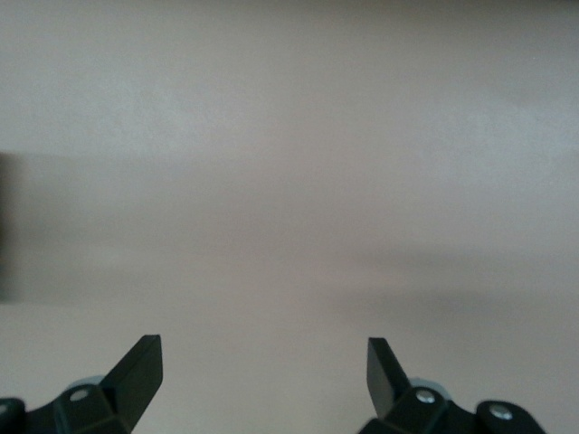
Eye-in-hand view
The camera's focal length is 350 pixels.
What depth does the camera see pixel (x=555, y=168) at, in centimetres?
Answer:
54.4cm
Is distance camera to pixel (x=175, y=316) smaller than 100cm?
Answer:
Yes
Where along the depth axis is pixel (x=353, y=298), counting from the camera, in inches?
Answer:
22.7in
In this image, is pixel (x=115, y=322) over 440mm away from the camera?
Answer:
Yes
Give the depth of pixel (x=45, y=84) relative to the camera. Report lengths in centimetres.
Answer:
54.0cm
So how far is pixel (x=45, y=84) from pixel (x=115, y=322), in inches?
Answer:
15.6in
